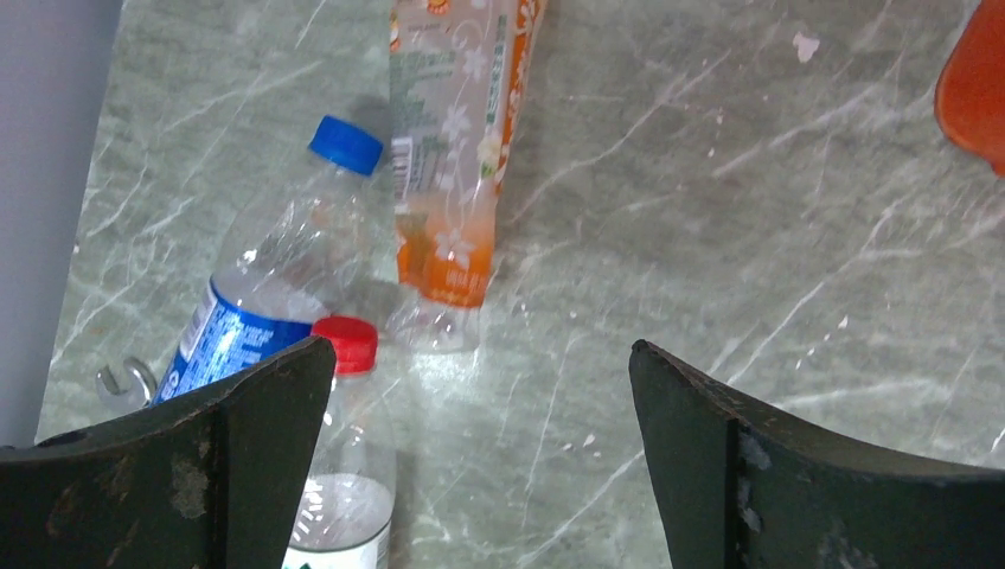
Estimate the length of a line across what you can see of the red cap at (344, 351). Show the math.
True size ≈ 2.8 cm
Edge pixels: (344, 317), (344, 373)
Size in pixels = 373 - 317 = 56 px
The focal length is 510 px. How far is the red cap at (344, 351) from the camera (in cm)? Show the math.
Distance from the camera = focal length · true size / size in pixels = 510 · 2.8 / 56 = 25.5 cm
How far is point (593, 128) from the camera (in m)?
0.251
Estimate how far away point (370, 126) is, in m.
0.260
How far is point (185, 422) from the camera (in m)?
0.083
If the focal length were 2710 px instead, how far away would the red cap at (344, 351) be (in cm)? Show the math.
Distance from the camera = focal length · true size / size in pixels = 2710 · 2.8 / 56 = 135.5 cm
